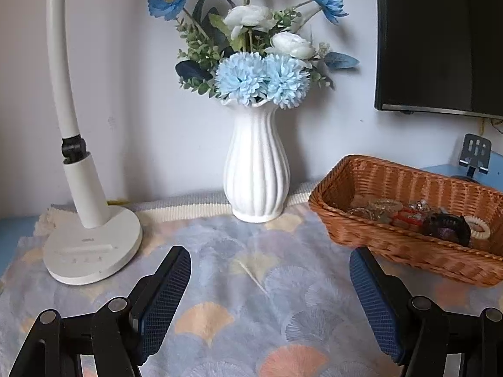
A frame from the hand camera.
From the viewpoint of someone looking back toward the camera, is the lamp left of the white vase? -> no
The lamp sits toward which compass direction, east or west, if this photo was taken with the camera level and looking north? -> west
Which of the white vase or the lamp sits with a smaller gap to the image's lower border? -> the lamp
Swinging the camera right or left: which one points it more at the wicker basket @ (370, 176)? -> right
